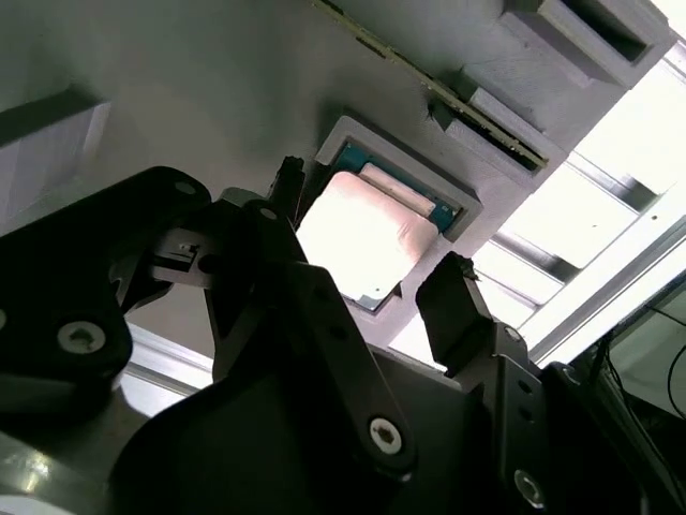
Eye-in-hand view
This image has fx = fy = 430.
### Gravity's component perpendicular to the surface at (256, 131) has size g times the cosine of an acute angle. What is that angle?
~0°

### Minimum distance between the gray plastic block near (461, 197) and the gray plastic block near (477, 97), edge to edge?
~13 mm

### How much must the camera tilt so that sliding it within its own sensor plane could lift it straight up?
~57°

